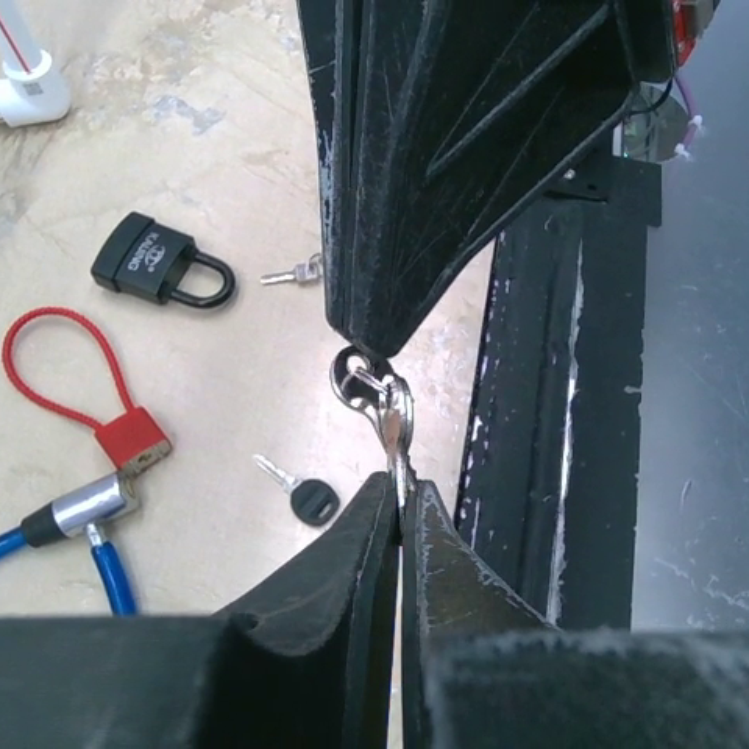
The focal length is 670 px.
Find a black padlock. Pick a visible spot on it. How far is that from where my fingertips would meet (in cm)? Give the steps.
Where the fingertips would meet: at (403, 490), depth ≈ 14.8 cm
Black padlock: at (145, 256), depth ≈ 45.0 cm
Ahead = object depth - fingertip depth = 45.0 - 14.8 = 30.2 cm
Right of the fingertips ≈ -19.0 cm
Down from the fingertips ≈ -10.8 cm
Total distance = √(ahead² + right² + down²) = √(30.2² + (-19.0)² + (-10.8)²) = 37.3 cm
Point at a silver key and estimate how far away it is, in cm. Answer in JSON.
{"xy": [306, 272], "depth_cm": 48.2}
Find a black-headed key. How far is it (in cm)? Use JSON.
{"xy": [315, 503], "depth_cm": 41.1}
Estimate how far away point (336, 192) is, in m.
0.127
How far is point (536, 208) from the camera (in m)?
0.524
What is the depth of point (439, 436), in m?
0.443
